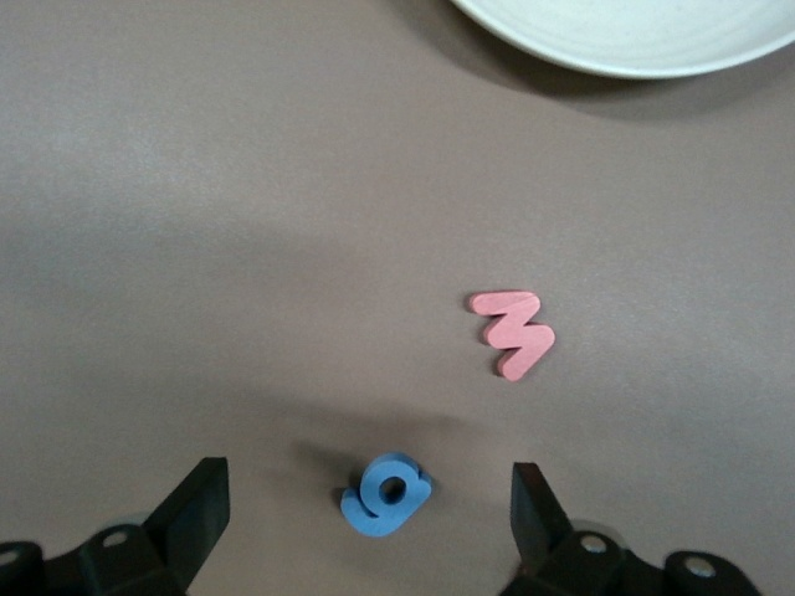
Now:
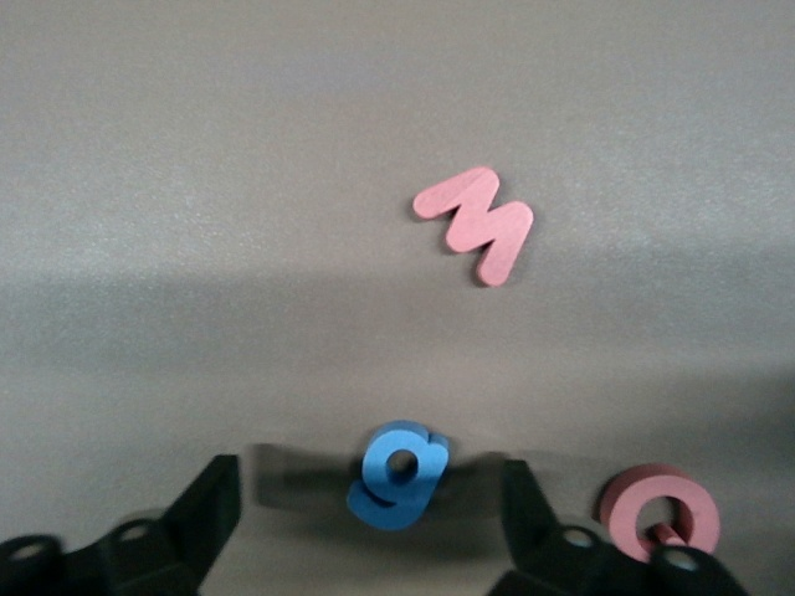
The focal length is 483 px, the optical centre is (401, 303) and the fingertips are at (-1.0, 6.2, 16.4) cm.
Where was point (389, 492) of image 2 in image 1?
[376, 506]
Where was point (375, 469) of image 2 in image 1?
[372, 486]
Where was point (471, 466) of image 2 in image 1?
[443, 505]
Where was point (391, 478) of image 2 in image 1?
[381, 496]
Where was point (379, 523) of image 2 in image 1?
[361, 527]
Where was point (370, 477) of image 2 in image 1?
[366, 490]
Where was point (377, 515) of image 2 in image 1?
[361, 521]
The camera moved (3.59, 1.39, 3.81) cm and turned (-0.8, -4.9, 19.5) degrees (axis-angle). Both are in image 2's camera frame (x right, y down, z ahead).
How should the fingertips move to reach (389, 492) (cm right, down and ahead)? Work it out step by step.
Match in image 1: (376, 506)
Lens distortion: small
With the camera's turn undone = (376, 506) rotated by (0.8, 4.9, -19.5) degrees = (485, 489)
Shift in x = 485 - 389 = 96 px
Pixels from centre = 485 - 401 = 84 px
Depth = (focal length · move right - pixels from centre · move ahead) / shift = (483 · 3.59 - 84 · 3.81) / 96 = (1733.97 - 320.04) / 96 = 1413.93 / 96 = 14.7 cm
Right of the camera = (x - centre x) · depth / focal length = (389 - 401) · 14.7 / 483 = -0.4 cm
Down from the camera = (y - centre y) · depth / focal length = (492 - 303) · 14.7 / 483 = 5.8 cm
From the fingertips = (right, down, depth) - fingertips = (-0.4, 5.8, 14.7) - (-1.0, 6.2, 16.4) = (0.6, -0.4, -1.7) cm
If I closed now, would that point be between the fingertips? yes
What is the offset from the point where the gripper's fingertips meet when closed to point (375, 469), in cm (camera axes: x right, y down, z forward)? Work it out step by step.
Match in image 1: (372, 486)
Lens distortion: small
With the camera's turn undone = (372, 486) rotated by (0.8, 4.9, -19.5) degrees = (474, 471)
Shift in x = 474 - 375 = 99 px
Pixels from centre = 474 - 401 = 73 px
Depth = (focal length · move right - pixels from centre · move ahead) / shift = (483 · 3.59 - 73 · 3.81) / 99 = (1733.97 - 278.13) / 99 = 1455.84 / 99 = 14.7 cm
Right of the camera = (x - centre x) · depth / focal length = (375 - 401) · 14.7 / 483 = -0.8 cm
Down from the camera = (y - centre y) · depth / focal length = (469 - 303) · 14.7 / 483 = 5.1 cm
From the fingertips = (right, down, depth) - fingertips = (-0.8, 5.1, 14.7) - (-1.0, 6.2, 16.4) = (0.2, -1.1, -1.7) cm
If I closed now, would that point be between the fingertips? maybe
